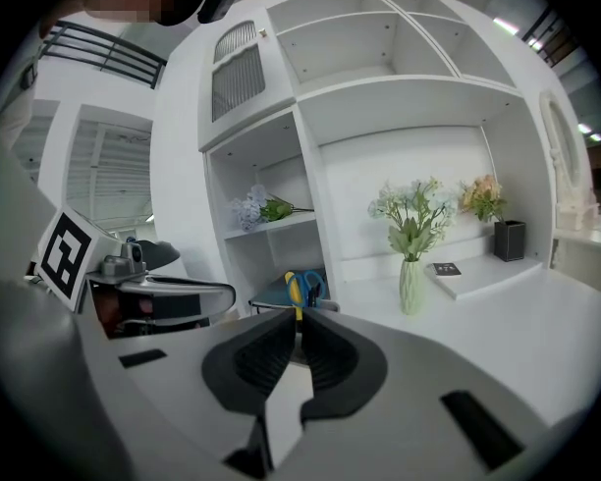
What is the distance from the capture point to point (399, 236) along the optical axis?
0.257 meters

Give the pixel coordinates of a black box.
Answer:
(510, 240)

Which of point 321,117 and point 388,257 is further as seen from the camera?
point 388,257

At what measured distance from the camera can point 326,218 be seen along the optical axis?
0.313m

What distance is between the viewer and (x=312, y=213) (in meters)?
0.291

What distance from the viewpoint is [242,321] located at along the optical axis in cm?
8.5

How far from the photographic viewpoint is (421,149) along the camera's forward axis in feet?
1.235

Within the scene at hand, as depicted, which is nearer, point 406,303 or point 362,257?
point 406,303

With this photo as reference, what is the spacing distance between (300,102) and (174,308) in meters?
0.404

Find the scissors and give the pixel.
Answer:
[299,285]

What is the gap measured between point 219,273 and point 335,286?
703mm

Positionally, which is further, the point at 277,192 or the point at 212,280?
the point at 212,280

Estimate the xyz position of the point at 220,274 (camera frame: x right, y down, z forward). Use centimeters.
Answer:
(-44.5, 19.1, 76.0)

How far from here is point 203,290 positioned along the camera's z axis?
0.117 metres

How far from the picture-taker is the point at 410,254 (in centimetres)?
25.9

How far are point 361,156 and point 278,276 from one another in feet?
1.849

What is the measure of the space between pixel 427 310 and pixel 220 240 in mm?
551

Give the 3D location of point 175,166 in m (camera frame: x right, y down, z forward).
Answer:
(-0.849, -0.498, 0.760)

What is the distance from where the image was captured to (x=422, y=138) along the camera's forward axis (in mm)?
365
